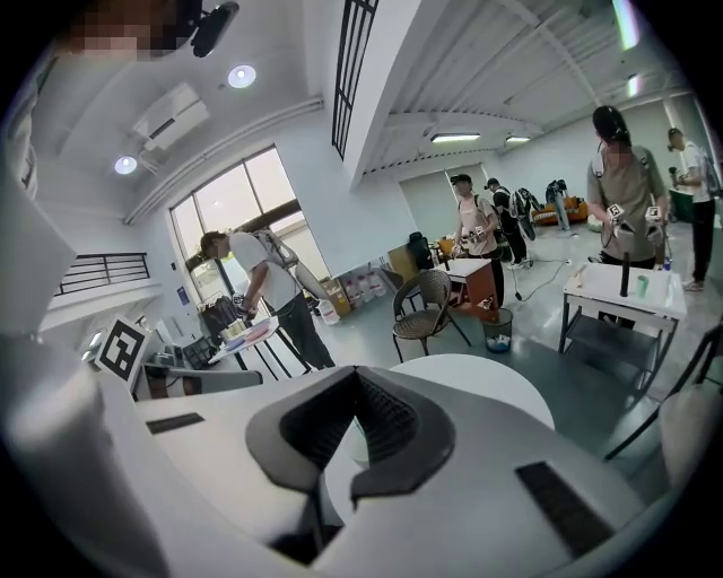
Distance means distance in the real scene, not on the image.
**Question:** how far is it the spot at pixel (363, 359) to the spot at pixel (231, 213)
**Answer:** ~4.68 m

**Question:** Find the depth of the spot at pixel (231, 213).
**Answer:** ~3.66 m

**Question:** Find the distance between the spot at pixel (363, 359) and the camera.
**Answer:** ~1.91 m

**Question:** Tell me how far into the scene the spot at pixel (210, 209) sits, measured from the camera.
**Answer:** ~3.53 m

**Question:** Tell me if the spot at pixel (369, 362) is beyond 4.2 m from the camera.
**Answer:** no

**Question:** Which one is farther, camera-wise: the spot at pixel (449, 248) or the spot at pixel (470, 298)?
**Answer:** the spot at pixel (449, 248)

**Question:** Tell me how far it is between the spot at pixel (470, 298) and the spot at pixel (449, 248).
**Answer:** ~2.46 m

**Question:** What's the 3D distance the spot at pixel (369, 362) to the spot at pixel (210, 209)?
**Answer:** ~5.33 m

